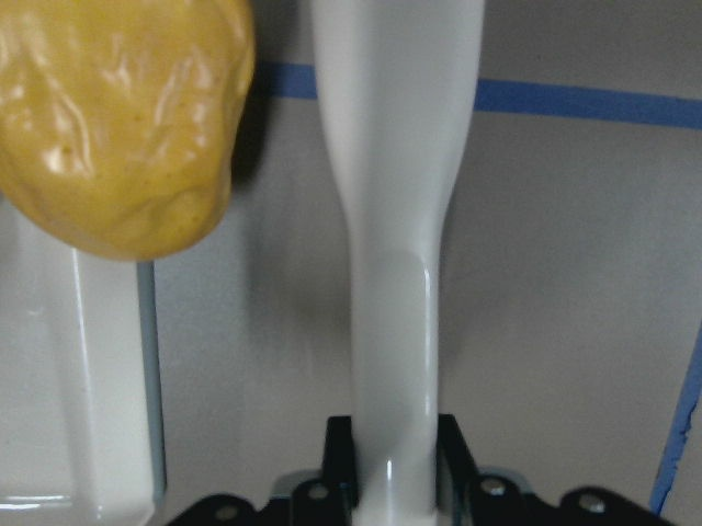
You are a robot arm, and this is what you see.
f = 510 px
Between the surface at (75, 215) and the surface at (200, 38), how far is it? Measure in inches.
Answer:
2.0
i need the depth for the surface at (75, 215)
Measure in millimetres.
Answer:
118
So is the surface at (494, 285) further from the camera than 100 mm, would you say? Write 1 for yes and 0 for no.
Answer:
1
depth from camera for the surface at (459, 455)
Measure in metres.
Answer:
0.132
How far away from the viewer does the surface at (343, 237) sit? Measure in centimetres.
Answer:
17.1
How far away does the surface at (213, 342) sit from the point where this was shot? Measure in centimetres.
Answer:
17.3
